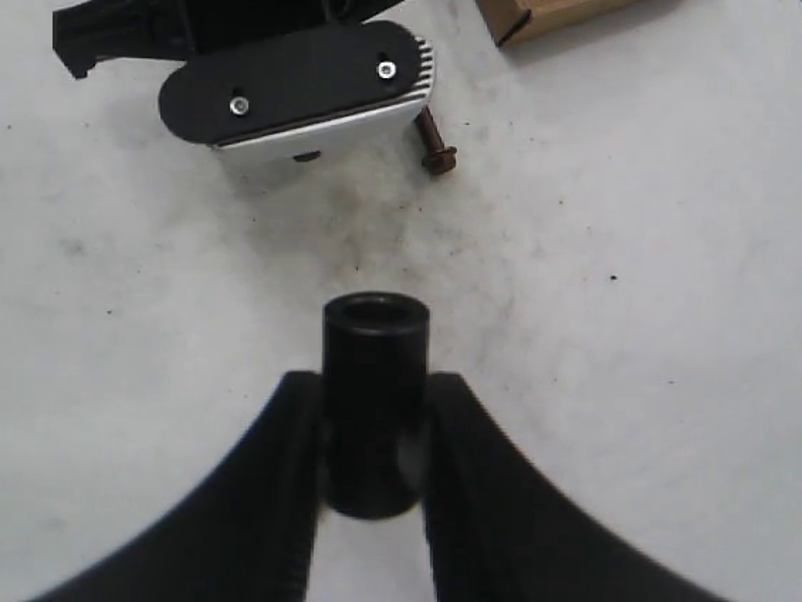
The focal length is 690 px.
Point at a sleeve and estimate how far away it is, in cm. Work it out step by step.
Position in the image: (374, 348)
Edges: (376, 291), (376, 518)
Span in pixels = 518 − 291 = 227 px
Real span ≈ 3.6 cm
Depth = focal length × real span ÷ span in pixels = 690 × 3.6 ÷ 227 = 10.9 cm
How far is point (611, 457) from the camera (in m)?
0.364
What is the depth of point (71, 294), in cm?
32.4
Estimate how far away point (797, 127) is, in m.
0.437
